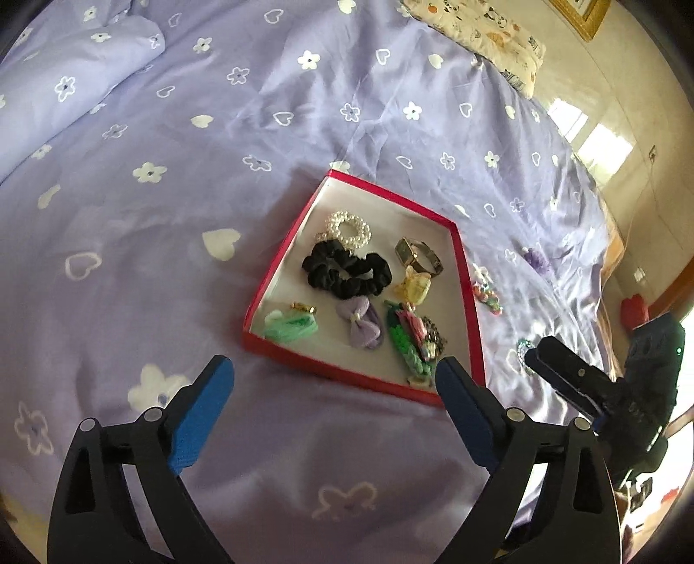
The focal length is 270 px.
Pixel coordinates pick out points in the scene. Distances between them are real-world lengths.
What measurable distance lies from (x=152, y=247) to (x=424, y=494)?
11.09 inches

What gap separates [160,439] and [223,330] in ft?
0.427

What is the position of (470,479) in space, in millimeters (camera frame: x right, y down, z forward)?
(96, 137, 134)

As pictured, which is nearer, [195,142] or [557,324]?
[195,142]

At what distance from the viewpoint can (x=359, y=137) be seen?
0.450 m

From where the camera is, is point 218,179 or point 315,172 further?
point 315,172

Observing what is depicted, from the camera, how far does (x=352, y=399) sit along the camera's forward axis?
18.1 cm

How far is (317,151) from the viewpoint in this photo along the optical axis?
1.317 ft

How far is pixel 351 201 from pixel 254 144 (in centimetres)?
17.0

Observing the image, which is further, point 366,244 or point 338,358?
point 366,244

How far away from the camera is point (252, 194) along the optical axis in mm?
283

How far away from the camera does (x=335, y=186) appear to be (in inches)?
14.58

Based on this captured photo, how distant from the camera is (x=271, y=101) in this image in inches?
15.53

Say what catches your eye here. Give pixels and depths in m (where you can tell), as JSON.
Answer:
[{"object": "pearl bracelet", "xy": [349, 228]}, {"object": "black scrunchie", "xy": [344, 270], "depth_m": 0.270}, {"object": "purple bow", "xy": [364, 323], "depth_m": 0.222}, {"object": "patterned pillow", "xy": [482, 31]}, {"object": "watch", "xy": [418, 256], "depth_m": 0.333}, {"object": "red box", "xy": [277, 269], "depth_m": 0.234}]

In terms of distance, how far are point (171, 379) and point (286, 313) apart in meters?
0.104

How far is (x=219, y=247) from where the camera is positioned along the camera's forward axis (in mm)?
224

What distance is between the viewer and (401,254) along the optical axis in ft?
1.036

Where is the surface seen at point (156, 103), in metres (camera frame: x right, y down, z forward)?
(-0.309, -0.317, 0.304)
